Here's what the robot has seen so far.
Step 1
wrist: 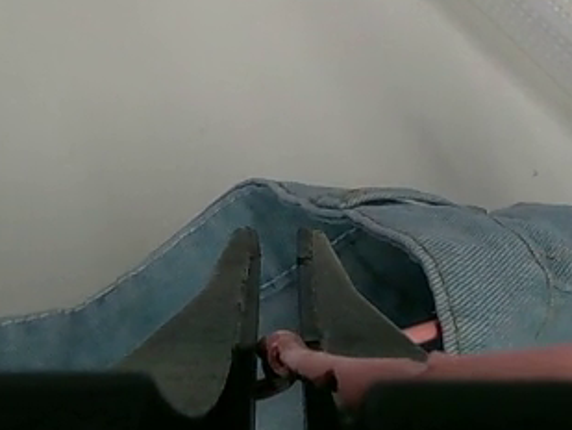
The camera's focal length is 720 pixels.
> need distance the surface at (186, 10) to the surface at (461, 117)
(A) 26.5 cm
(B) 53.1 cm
(A) 26.5 cm
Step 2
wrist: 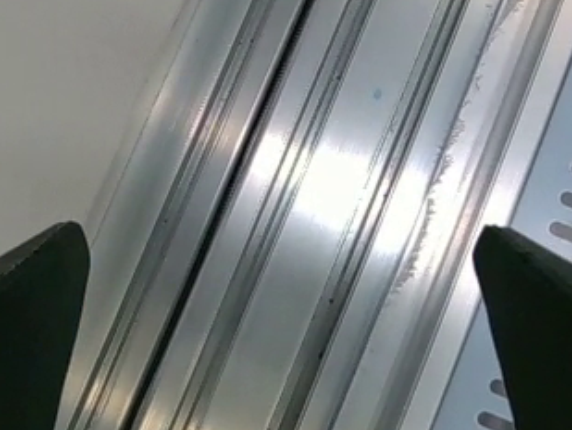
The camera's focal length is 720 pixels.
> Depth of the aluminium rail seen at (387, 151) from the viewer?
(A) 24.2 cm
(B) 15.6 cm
(A) 24.2 cm
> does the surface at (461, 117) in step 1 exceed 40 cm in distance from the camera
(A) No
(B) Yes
(B) Yes
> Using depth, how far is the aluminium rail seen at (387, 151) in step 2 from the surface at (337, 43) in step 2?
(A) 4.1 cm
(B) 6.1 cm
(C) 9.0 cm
(A) 4.1 cm
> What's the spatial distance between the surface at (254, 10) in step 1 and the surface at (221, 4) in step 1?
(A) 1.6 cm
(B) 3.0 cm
(B) 3.0 cm
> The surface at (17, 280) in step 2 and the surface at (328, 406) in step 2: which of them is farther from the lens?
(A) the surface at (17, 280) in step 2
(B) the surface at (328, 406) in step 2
(B) the surface at (328, 406) in step 2
